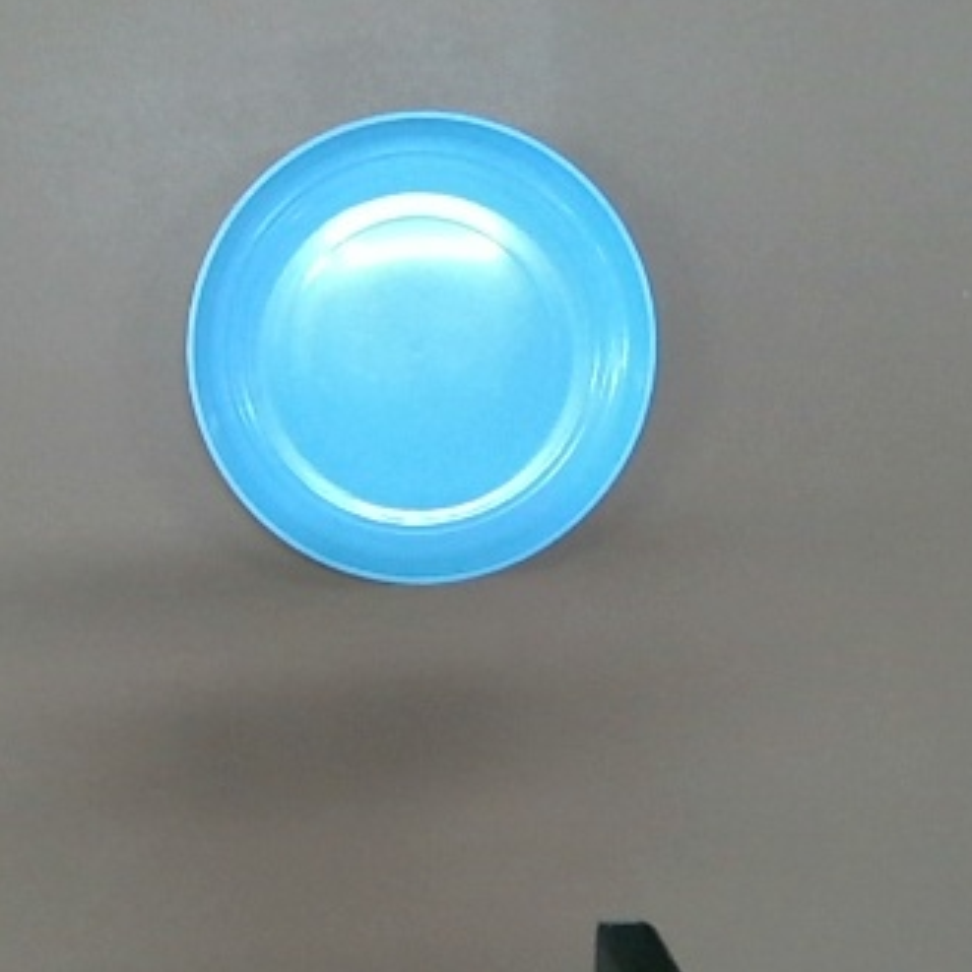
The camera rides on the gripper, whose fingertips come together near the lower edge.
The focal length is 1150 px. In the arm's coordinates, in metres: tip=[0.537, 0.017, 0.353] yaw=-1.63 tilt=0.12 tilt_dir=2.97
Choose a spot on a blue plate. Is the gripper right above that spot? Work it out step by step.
Blue plate: at (421, 326)
Where the gripper would land: (320, 495)
Error right in the image ≈ 0.045 m
Error up in the image ≈ 0.073 m
Image right, in the arm's axes = (cos(yaw), sin(yaw)) = (cos(-1.63), sin(-1.63)) = (-0.059, -0.998)
Image up, in the arm's axes = (-sin(yaw), cos(yaw)) = (0.998, -0.059)
Move = error right · image right + error up · image up = 0.045 · (-0.059, -0.998) + 0.073 · (0.998, -0.059) = (0.070, -0.049) m
Target = tip + move = (0.537, 0.017) + (0.070, -0.049) = (0.607, -0.032) m
Length of the move = √(0.070² + (-0.049)²) = 0.085 m
Lined up (within 0.02 m)? 0.085 ≥ 0.02, so no
